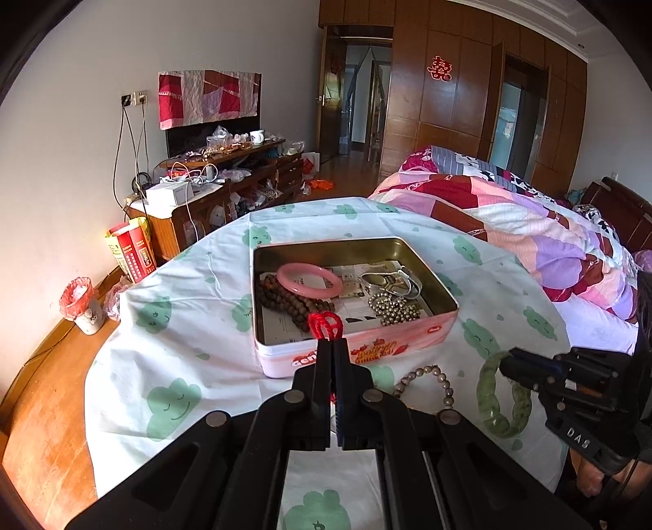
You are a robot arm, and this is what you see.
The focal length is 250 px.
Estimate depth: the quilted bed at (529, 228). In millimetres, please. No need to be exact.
575 millimeters
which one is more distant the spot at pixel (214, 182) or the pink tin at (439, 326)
the spot at pixel (214, 182)
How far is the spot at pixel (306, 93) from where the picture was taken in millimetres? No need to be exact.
2284 millimeters
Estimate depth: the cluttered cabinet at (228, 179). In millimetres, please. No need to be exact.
1245 millimeters
